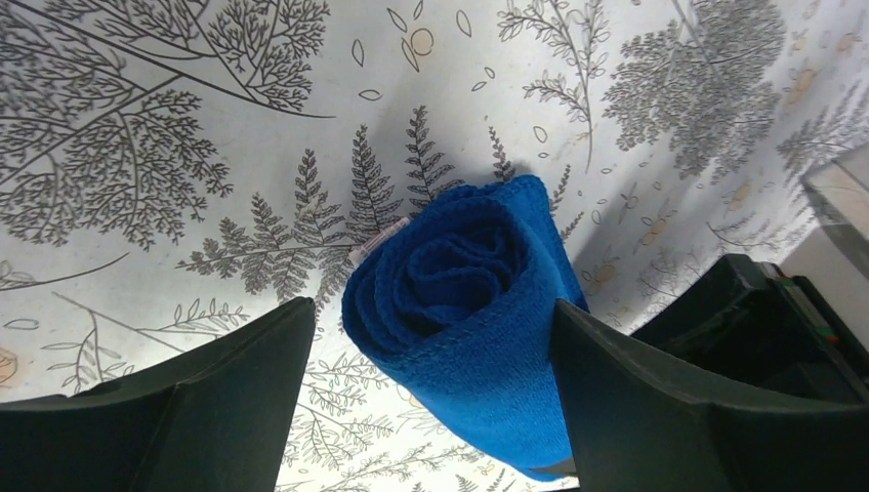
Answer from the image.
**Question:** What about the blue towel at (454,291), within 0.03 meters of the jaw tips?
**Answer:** yes

